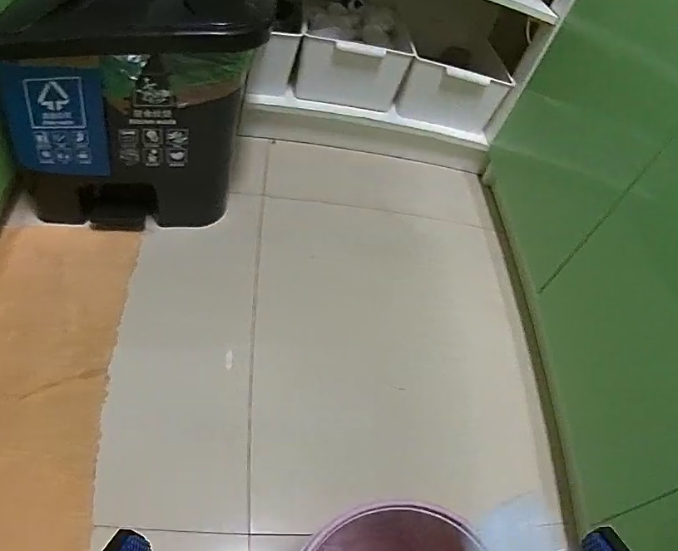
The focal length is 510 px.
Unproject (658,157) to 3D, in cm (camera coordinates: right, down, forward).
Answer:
(40.4, -17.7, 56.4)

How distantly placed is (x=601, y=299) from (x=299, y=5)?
80.9 centimetres

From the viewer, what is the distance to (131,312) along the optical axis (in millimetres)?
721

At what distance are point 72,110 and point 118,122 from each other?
71 millimetres

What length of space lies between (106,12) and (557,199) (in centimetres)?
73.7

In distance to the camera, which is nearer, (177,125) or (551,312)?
(177,125)

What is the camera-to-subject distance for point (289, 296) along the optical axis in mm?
796

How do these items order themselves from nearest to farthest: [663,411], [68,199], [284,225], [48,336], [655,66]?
[663,411]
[655,66]
[48,336]
[68,199]
[284,225]

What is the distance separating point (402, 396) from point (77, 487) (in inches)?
18.50

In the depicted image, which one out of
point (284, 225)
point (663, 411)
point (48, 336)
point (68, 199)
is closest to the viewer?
point (663, 411)

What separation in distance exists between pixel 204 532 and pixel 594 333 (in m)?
0.589

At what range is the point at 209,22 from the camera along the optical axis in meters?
0.588

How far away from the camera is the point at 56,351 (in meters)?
0.655

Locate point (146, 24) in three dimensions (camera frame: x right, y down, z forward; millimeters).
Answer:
(-238, -329, 560)

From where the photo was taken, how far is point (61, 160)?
27.44 inches

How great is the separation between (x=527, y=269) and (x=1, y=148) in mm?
926

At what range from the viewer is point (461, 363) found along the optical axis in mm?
786

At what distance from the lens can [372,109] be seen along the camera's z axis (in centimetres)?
101.5

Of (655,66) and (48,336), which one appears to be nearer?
(655,66)

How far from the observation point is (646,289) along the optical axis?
566mm

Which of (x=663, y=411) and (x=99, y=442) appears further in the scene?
(x=99, y=442)

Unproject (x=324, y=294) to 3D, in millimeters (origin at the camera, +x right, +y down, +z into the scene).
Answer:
(-24, 30, 812)

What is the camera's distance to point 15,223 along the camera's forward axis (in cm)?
78.0
